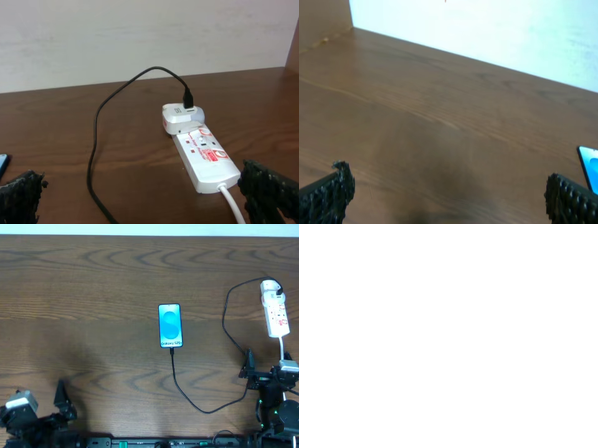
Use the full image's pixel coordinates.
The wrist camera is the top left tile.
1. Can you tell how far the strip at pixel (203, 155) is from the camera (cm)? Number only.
30.8
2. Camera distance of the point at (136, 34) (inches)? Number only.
21.3
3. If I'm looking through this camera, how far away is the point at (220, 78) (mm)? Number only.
611
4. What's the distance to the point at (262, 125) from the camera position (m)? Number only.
0.415
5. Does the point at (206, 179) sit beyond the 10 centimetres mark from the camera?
Yep.
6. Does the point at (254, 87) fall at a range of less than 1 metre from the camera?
Yep.
